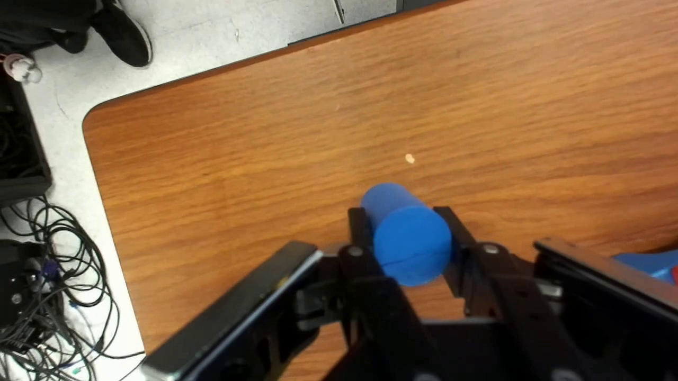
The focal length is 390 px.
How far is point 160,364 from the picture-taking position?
80 mm

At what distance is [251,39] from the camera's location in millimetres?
969

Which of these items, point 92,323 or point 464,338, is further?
point 92,323

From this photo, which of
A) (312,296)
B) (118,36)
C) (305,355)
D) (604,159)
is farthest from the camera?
(118,36)

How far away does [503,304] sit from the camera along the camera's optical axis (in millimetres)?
94

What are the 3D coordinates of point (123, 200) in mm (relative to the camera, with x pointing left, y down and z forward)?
(134, 6, 240)

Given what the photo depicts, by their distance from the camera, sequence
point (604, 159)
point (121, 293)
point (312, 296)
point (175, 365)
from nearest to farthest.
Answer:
1. point (175, 365)
2. point (312, 296)
3. point (604, 159)
4. point (121, 293)

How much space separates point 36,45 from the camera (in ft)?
3.509

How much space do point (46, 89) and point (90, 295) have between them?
0.613m

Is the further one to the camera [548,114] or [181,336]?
[548,114]

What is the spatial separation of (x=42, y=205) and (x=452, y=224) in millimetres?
1369

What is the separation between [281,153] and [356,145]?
0.143ft

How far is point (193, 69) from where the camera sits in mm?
1001

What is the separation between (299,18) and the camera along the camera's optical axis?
0.945 metres

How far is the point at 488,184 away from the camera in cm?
21.0

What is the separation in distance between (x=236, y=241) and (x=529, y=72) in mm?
187

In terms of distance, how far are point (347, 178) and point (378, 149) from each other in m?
0.024

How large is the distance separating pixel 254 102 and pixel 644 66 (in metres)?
0.202

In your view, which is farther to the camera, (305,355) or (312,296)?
(305,355)

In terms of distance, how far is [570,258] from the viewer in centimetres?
11.9

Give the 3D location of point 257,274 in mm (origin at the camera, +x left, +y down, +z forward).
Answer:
(24, 24, 112)

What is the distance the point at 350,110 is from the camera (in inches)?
8.45

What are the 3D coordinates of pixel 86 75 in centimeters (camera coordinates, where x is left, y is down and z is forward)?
(69.5, -31.9, 106.5)
